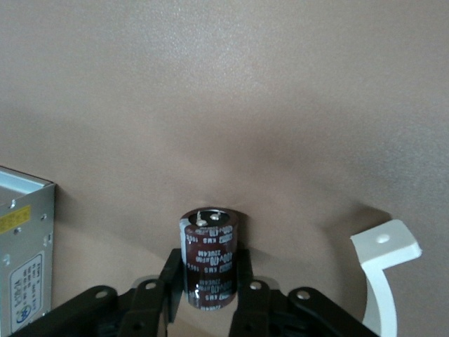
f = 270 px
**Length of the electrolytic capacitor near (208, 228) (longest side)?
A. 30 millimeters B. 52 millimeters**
B

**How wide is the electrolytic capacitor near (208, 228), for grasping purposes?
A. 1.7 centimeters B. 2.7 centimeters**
B

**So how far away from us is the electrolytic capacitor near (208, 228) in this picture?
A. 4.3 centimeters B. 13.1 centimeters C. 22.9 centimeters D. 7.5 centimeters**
B

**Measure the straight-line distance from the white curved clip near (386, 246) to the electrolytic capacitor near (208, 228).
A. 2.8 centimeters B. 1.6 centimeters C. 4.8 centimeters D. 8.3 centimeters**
D

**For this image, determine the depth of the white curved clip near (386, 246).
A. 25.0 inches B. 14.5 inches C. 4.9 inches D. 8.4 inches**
C

